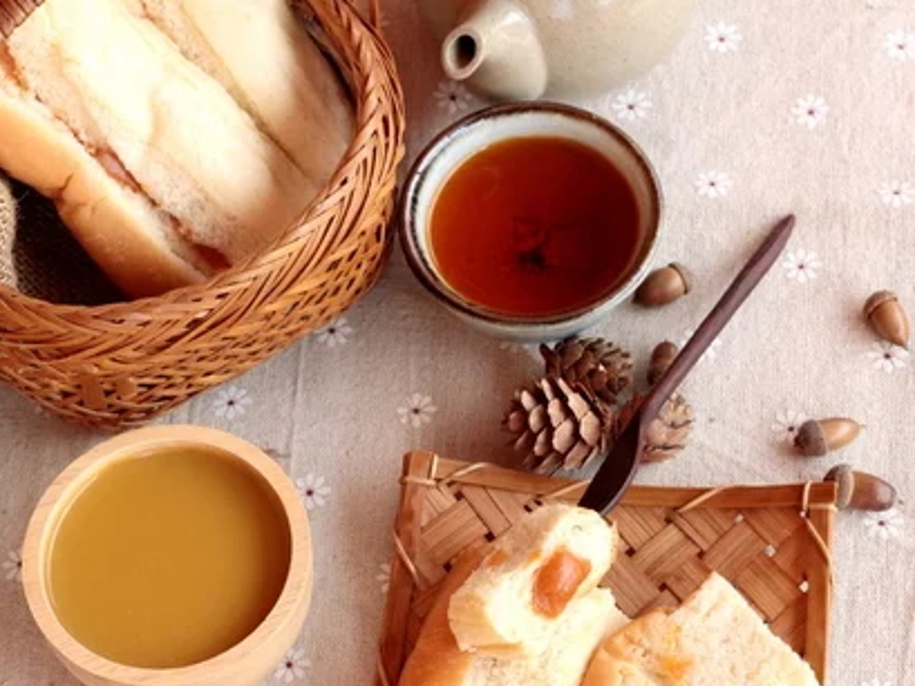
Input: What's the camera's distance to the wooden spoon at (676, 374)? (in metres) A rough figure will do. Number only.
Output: 0.74
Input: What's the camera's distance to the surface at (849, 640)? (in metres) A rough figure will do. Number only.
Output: 0.74
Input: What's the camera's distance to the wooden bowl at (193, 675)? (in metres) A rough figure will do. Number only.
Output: 0.71
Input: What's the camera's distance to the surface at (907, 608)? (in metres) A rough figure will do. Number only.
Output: 0.74
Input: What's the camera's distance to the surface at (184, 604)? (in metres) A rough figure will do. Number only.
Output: 0.73
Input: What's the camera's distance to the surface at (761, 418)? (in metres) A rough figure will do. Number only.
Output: 0.77
